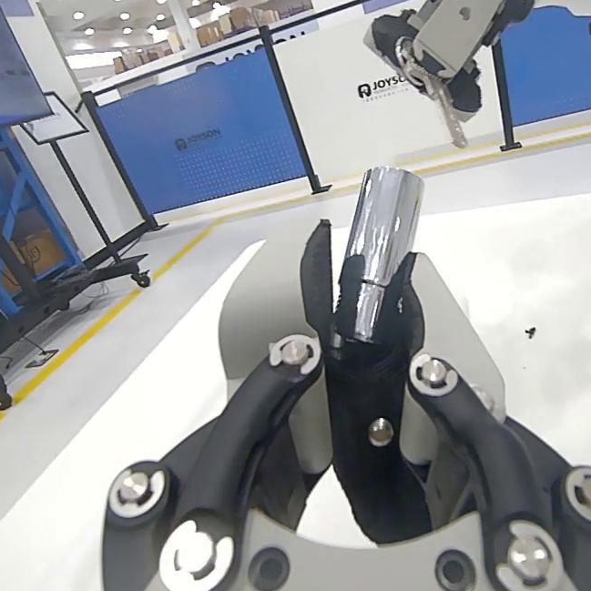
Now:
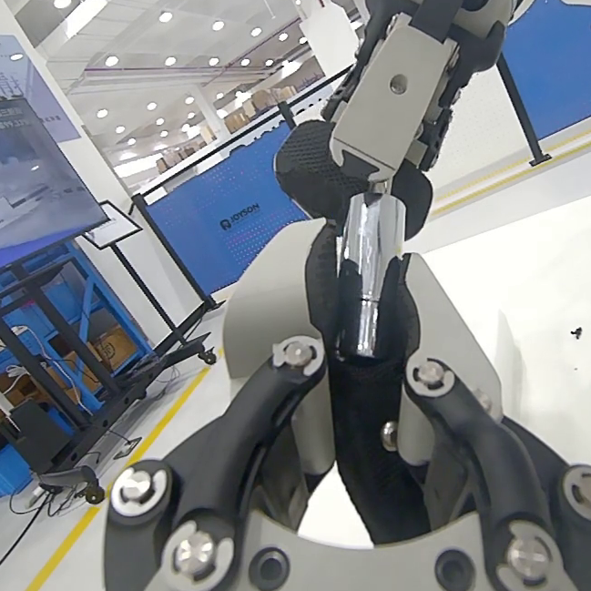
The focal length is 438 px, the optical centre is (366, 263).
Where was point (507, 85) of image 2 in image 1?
[497, 68]
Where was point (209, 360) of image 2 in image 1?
[143, 282]
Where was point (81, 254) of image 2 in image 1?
[16, 145]
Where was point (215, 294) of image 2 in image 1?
[158, 215]
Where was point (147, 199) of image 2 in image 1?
[98, 100]
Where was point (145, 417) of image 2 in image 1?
[64, 329]
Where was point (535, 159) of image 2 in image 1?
[506, 145]
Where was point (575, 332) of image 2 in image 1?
[529, 332]
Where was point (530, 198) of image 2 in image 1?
[494, 184]
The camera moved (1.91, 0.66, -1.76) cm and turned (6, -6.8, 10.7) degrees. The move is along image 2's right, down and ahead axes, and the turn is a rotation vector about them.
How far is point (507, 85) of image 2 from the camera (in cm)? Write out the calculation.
Match in image 1: (497, 68)
Lens distortion: small
Without the rotation = (497, 68) rotated by (-6, 6.8, -10.7) degrees = (514, 89)
Shift in x = 514 − 507 = 7 px, too small to triangulate
Depth by eye ≈ 272.0 cm
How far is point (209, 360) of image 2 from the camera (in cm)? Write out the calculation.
Match in image 1: (143, 282)
Lens distortion: small
Without the rotation = (143, 282) rotated by (-6, 6.8, -10.7) degrees = (213, 361)
Shift in x = 213 − 209 = 4 px, too small to triangulate
Depth by eye ≈ 264.1 cm
